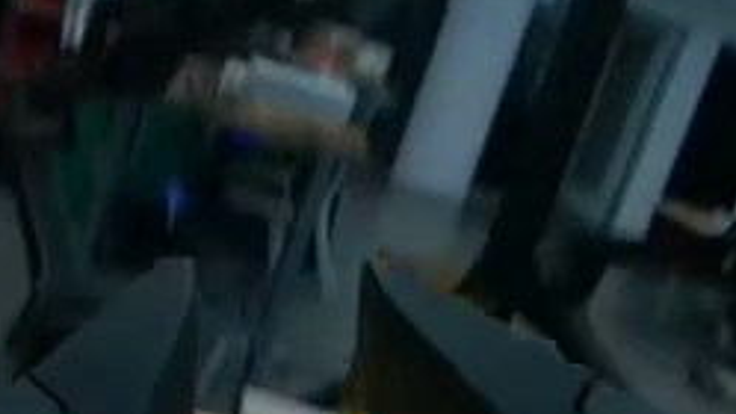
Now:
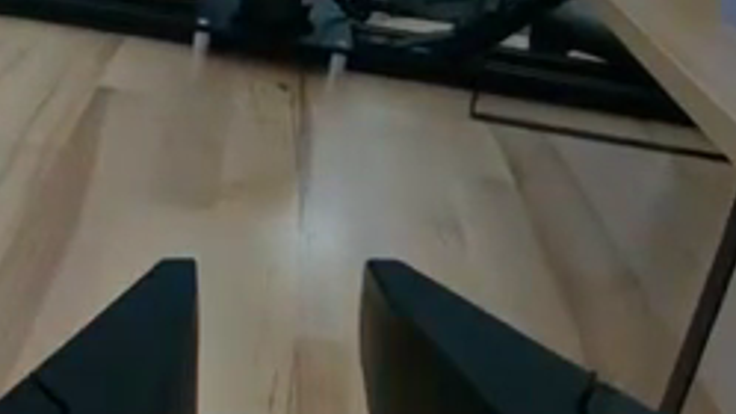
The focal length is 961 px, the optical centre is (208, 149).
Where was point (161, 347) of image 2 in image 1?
on the gripper
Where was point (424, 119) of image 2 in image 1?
out of view
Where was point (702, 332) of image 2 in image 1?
out of view
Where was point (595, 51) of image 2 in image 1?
out of view
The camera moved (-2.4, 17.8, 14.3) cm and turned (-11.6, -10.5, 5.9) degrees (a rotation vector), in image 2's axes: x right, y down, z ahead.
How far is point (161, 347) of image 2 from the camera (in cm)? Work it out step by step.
Match in image 1: it moves with the camera, so can't triangulate
Depth by eye: about 8.2 cm
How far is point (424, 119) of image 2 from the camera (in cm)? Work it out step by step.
Match in image 1: out of view, so can't triangulate
Depth by eye: about 68.4 cm
